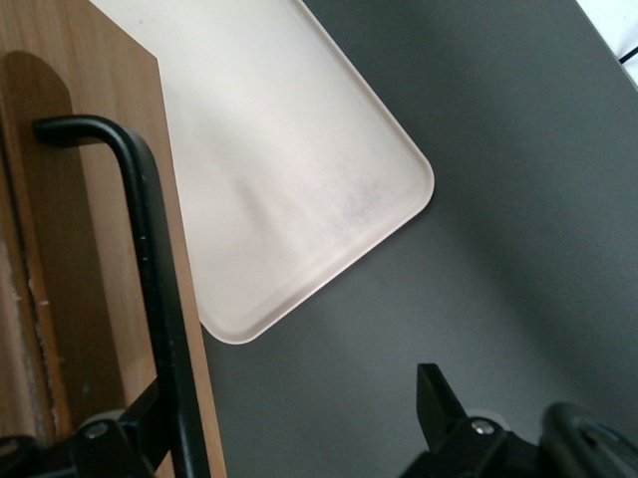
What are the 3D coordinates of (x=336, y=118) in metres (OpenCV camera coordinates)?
(0.012, -0.114, 0.362)

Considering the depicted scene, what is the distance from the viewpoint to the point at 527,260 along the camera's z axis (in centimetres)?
36.0

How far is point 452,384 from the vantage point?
377mm

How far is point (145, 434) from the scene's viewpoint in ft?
0.347

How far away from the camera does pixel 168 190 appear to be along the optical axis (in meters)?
0.205

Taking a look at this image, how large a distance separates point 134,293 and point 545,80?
0.374 meters

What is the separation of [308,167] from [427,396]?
277 millimetres

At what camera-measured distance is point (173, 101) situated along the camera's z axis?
1.222 feet

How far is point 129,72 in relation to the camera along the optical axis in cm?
18.3

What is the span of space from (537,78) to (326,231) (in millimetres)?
238

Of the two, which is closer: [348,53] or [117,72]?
[117,72]

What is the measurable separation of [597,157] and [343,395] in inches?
12.99

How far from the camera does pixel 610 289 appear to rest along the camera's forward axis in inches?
14.05

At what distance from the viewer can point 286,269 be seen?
37.9 centimetres

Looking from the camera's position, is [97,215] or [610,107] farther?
[610,107]

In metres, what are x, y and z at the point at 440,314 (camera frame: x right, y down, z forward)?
(0.112, 0.073, 0.372)

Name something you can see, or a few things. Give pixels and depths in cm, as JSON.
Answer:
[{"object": "handle bar", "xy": [150, 249], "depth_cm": 11.3}]

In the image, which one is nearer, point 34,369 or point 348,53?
point 34,369
